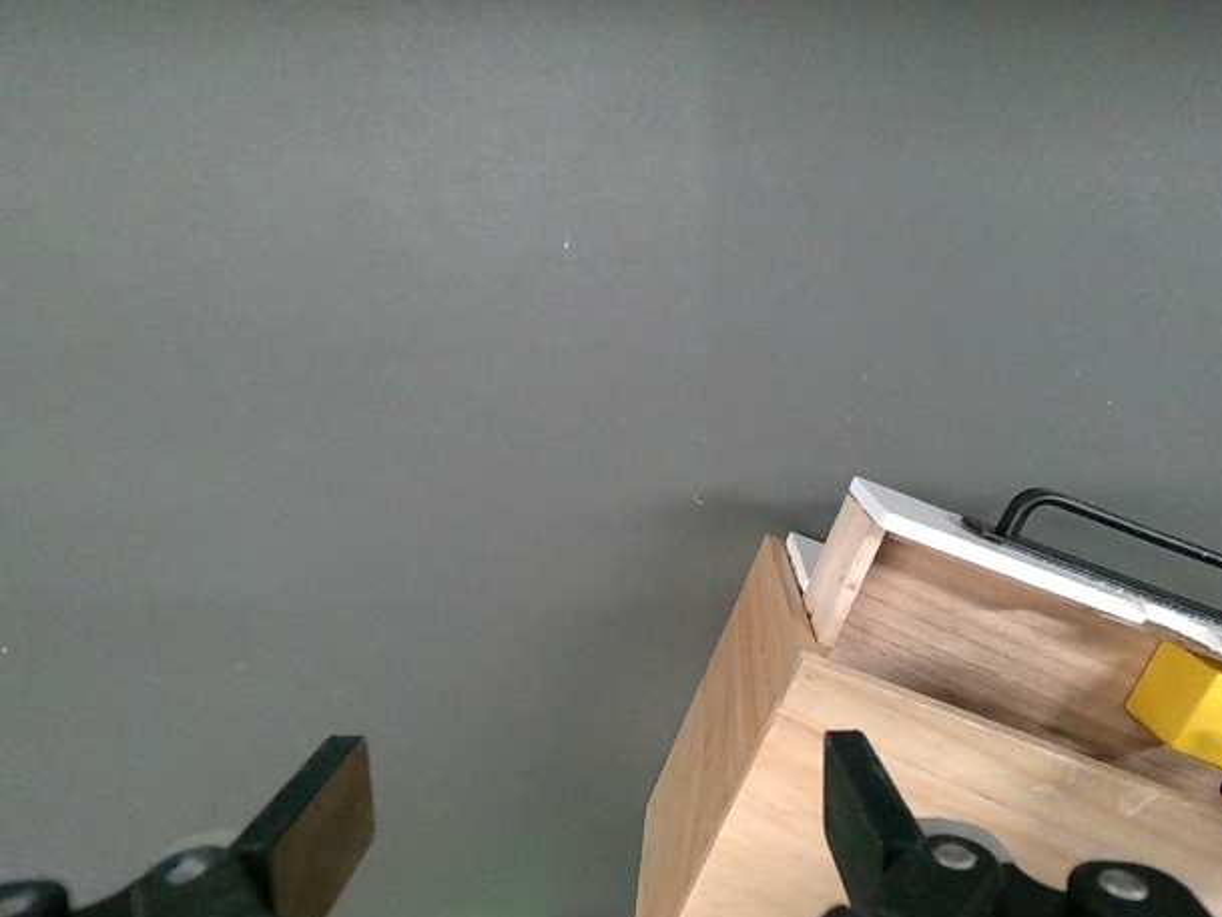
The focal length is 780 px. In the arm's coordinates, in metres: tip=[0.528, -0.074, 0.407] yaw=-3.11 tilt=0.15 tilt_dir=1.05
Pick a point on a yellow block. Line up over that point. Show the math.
Yellow block: pixel (1206, 707)
Going straight down, the gripper lands at: (677, 454)
Gap right in the image ≈ 0.285 m
Gap up in the image ≈ -0.108 m
Image right, in the arm's axes = (cos(yaw), sin(yaw)) = (cos(-3.11), sin(-3.11)) = (-1.000, -0.032)
Image up, in the arm's axes = (-sin(yaw), cos(yaw)) = (0.032, -1.000)
Move = gap right * image right + gap up * image up = 0.285 * (-1.000, -0.032) + (-0.108) * (0.032, -1.000) = (-0.288, 0.099) m
Target = tip + move = (0.528, -0.074) + (-0.288, 0.099) = (0.240, 0.025) m
Length of the move = sqrt((-0.288)^2 + 0.099^2) = 0.305 m
Lined up already (within 0.02 m)? 0.305 >= 0.02, so no
